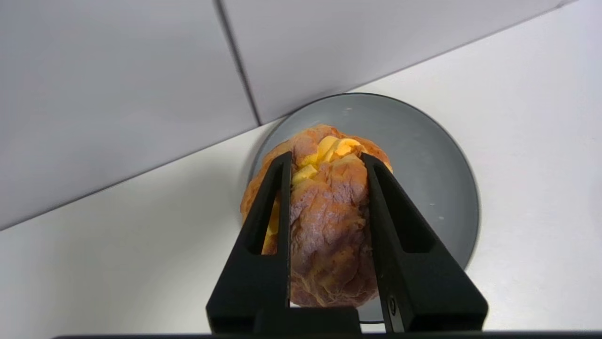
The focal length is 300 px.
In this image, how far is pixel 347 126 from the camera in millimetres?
337

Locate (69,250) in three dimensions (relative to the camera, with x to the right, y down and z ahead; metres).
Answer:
(-0.238, 0.087, 0.314)

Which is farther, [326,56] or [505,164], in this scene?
[505,164]

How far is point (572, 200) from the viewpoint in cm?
31.5

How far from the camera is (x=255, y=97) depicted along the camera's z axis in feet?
0.947

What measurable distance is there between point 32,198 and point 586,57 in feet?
2.066

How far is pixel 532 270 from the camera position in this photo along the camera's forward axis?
297 mm

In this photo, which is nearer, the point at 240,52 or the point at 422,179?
the point at 240,52

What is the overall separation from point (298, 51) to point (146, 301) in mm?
278

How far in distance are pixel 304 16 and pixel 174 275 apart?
267mm

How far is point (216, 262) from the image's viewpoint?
306 mm

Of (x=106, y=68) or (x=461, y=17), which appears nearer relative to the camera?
(x=106, y=68)

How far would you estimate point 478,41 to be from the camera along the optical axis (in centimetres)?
37.3

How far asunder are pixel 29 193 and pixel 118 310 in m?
0.139

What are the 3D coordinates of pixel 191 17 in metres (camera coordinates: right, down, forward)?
(-0.063, -0.089, 0.179)

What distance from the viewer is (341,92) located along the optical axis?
1.156 feet

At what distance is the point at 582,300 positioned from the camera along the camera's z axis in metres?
0.288

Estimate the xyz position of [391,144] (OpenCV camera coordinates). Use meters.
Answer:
(0.101, -0.024, 0.330)

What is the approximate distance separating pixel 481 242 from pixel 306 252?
10.77 inches

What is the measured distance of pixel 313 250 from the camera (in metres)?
0.106

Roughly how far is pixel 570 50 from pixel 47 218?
635 millimetres

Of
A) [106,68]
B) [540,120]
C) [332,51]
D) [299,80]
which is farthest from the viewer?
[540,120]

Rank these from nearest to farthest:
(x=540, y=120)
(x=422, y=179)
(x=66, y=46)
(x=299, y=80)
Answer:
1. (x=66, y=46)
2. (x=299, y=80)
3. (x=422, y=179)
4. (x=540, y=120)
